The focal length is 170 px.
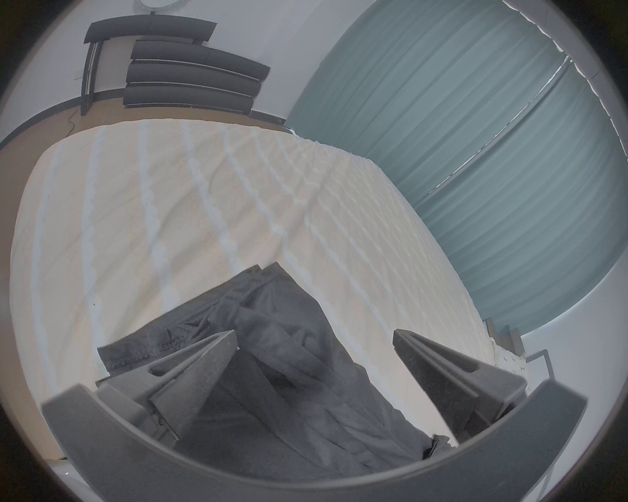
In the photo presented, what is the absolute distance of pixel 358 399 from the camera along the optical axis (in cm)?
14.9

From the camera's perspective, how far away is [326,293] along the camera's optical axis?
9.02 inches

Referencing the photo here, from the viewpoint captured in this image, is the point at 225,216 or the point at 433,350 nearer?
the point at 433,350

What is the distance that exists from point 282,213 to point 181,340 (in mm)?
217

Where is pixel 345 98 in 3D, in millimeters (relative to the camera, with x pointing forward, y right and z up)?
(1252, 316, 1449)

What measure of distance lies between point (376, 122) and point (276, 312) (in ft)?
5.40

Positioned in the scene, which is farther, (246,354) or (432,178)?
(432,178)

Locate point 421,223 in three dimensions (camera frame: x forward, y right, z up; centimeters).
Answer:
(88.7, 64.0, 16.6)

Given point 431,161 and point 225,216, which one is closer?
point 225,216

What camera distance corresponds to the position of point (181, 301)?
0.418 feet

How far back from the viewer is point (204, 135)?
0.24 m

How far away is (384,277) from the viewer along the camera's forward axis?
33.3 cm

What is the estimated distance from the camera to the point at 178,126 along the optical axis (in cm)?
21.0

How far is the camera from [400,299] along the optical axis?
0.33m

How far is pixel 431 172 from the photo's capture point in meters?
1.05

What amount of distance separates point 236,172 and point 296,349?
0.28 meters

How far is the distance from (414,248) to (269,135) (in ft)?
1.91

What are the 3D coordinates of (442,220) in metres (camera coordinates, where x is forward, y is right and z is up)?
(1.096, 0.992, 0.236)

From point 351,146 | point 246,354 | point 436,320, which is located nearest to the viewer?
point 246,354

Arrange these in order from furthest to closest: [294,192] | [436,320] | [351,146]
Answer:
[351,146] → [436,320] → [294,192]

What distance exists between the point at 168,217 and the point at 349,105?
1.80 m

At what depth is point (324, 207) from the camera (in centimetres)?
35.1

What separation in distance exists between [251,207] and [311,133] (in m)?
1.86
